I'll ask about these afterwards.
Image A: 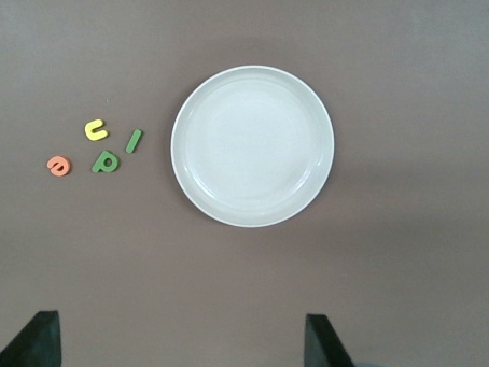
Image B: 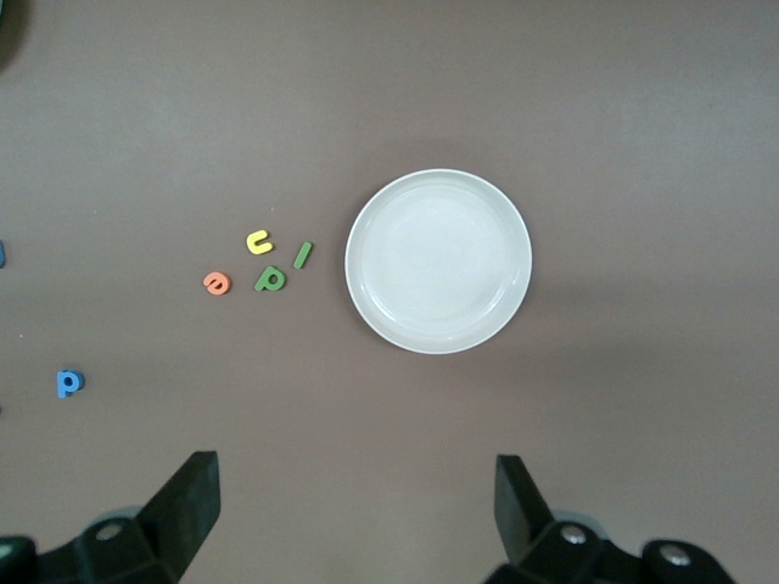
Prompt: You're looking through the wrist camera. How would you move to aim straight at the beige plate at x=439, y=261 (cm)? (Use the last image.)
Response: right 6.5 centimetres; up 5.4 centimetres

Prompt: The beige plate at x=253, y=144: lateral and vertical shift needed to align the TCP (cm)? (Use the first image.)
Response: right 6.4 centimetres; up 5.1 centimetres

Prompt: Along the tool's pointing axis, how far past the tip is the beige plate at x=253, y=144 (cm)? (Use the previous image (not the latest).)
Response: 37.0 centimetres

